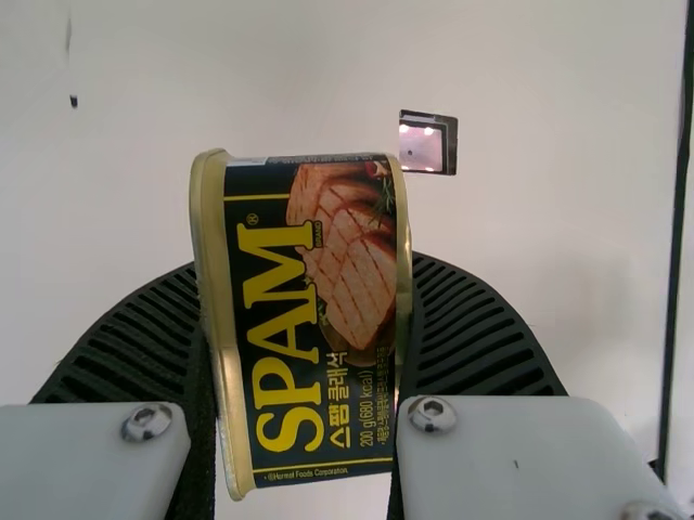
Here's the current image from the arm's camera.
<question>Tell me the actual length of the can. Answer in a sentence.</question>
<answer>The true length of the can, not its pixel size, is 3.2 inches.</answer>
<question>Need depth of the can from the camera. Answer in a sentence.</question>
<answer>Measured from the camera, the can is 3.8 inches away.</answer>
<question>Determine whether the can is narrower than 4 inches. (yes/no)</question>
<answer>Yes</answer>
